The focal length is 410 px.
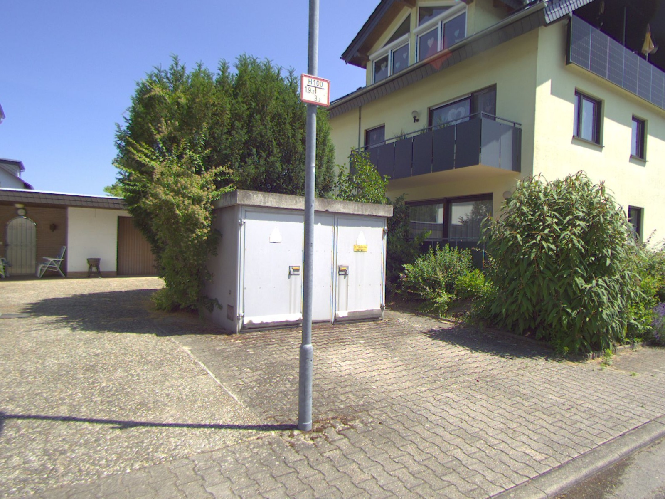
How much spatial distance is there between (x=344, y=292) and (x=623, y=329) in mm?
4695

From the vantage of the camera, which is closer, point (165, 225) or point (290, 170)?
point (165, 225)

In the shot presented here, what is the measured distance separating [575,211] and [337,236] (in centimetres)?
363

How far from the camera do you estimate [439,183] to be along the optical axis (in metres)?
12.4

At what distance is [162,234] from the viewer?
23.2 feet

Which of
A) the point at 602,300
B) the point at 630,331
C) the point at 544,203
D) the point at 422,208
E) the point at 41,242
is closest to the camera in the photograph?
the point at 602,300

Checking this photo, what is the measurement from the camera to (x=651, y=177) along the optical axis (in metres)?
14.4

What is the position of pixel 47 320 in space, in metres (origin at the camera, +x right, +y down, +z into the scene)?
(-4.65, 1.12, 6.55)

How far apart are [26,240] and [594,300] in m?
17.2

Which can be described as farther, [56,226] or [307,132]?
[56,226]

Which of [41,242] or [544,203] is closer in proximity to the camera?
[544,203]

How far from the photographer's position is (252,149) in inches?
309

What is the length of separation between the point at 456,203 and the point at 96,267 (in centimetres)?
1247

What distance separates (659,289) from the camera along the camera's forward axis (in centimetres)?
786

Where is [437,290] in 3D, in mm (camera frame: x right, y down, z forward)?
(2145, 811, 8431)

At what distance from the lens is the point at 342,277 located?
718 cm

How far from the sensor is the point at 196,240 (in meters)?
6.48

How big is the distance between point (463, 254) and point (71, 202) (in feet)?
42.4

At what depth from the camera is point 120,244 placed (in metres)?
15.2

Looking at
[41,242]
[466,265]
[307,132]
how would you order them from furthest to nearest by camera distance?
[41,242]
[466,265]
[307,132]

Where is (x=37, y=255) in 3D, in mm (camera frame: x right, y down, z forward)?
(-10715, 206, 14592)

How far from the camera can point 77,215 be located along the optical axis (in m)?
14.2

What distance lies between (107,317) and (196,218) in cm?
251
